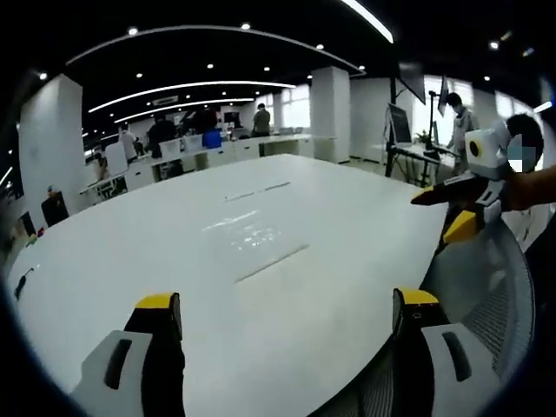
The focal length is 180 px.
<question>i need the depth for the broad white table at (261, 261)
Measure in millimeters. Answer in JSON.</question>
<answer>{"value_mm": 337}</answer>
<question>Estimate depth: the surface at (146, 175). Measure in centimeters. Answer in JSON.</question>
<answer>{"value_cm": 181.4}</answer>
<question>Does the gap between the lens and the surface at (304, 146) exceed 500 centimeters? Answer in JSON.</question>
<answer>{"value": false}</answer>
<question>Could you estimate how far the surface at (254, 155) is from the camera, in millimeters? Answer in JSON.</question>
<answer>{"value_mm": 2812}</answer>
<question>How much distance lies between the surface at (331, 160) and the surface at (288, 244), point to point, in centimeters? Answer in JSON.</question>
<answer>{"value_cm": 451.0}</answer>
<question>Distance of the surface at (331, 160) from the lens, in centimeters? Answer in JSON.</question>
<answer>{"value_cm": 450.9}</answer>
